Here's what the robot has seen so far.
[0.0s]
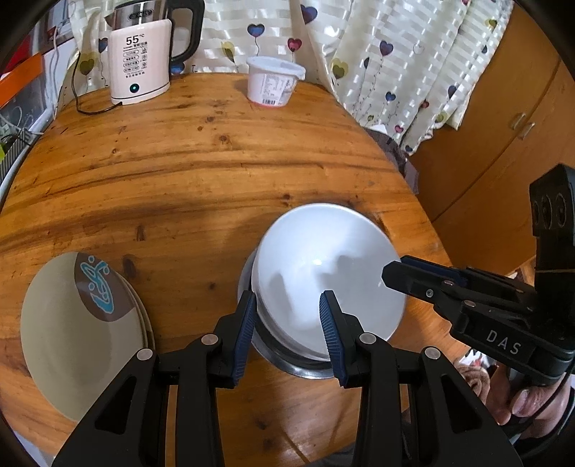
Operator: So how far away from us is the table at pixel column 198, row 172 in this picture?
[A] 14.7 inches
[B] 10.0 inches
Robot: B
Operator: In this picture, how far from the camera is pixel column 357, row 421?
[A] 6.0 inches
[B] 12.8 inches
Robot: A
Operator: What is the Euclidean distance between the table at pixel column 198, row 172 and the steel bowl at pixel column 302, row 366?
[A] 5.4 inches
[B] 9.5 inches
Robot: B
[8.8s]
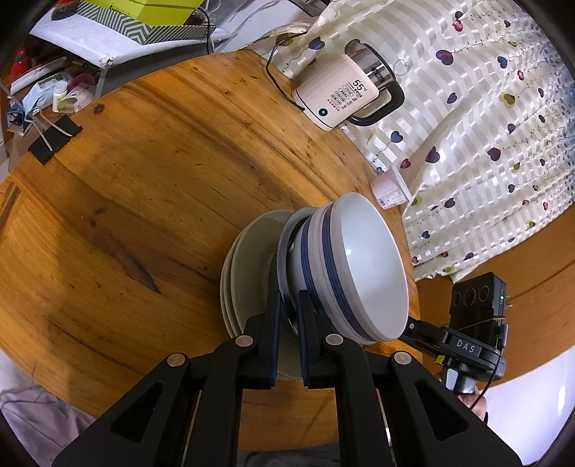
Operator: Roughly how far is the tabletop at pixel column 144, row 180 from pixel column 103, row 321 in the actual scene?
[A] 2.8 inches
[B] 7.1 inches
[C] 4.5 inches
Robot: C
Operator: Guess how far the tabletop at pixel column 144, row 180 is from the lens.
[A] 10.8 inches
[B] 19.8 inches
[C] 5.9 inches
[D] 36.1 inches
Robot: C
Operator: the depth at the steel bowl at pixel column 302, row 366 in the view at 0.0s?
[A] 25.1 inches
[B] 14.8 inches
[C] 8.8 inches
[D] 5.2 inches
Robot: D
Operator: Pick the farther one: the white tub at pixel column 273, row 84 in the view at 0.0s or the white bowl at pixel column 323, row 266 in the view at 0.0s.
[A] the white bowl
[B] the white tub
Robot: B
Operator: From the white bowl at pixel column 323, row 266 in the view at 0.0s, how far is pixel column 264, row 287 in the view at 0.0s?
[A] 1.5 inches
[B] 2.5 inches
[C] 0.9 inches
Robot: B
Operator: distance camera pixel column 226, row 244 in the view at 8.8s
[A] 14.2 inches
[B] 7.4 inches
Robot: B
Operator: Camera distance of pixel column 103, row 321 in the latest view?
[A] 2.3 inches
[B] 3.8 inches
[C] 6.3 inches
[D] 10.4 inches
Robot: B
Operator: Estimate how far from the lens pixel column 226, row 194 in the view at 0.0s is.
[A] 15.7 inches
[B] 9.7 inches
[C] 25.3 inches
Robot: B
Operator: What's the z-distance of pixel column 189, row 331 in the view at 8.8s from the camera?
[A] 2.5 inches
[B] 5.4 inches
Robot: B
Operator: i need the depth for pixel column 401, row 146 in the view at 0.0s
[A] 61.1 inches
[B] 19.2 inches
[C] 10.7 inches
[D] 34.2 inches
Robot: D
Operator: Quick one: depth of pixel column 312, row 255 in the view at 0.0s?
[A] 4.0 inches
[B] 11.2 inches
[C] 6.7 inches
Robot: C
